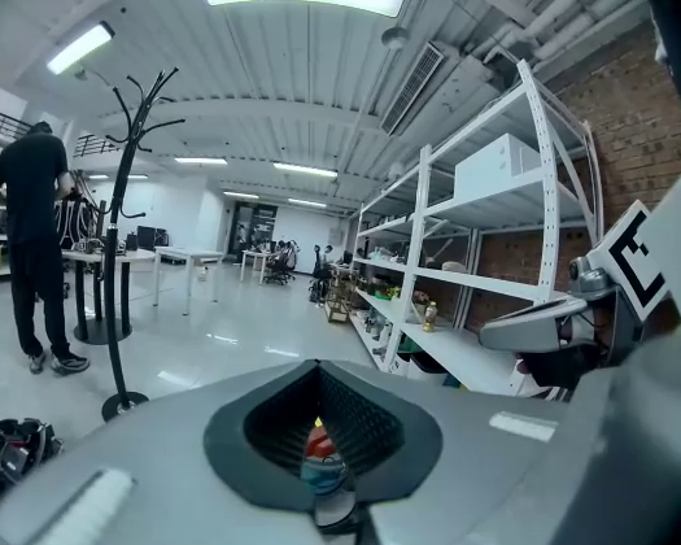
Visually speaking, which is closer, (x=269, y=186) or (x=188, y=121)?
(x=188, y=121)

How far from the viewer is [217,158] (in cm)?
294.5

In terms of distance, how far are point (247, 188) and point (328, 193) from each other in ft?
7.532

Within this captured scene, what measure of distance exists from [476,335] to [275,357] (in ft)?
5.538

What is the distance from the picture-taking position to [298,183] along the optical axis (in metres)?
4.973

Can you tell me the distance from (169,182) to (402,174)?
5.720m

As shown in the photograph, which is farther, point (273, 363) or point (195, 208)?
point (195, 208)

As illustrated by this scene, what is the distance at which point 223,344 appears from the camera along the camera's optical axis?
159.2 cm

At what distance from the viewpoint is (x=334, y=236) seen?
5337mm

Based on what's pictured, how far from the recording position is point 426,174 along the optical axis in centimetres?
135.6

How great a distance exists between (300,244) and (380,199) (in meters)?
3.209

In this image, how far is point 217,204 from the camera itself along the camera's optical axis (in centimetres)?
454.9

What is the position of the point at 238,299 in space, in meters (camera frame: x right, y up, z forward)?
(-1.713, -0.462, 3.006)

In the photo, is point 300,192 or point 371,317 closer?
point 371,317

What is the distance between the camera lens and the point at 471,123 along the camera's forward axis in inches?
33.90

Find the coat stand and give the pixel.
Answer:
(112,282)

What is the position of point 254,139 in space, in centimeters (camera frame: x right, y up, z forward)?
(-151.2, 244.9, 293.2)

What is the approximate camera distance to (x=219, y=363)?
129.8 centimetres
